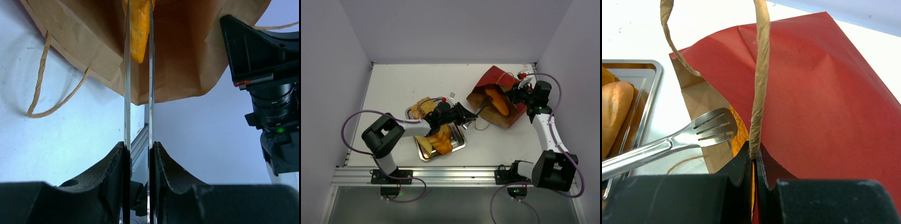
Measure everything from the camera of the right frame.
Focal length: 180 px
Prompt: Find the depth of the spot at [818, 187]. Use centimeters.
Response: The camera is separated from the spot at [818, 187] by 3.2 centimeters.

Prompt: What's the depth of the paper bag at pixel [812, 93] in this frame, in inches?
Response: From the lens, the paper bag at pixel [812, 93] is about 11.9 inches away.

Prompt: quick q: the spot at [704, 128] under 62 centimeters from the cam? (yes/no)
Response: yes

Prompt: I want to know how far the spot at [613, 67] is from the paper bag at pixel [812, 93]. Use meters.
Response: The straight-line distance between the spot at [613, 67] and the paper bag at pixel [812, 93] is 0.474 meters.

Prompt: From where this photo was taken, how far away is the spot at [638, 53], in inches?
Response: Looking through the camera, the spot at [638, 53] is about 18.0 inches away.

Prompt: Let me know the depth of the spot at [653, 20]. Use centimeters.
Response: The spot at [653, 20] has a depth from the camera of 49.4 centimeters.

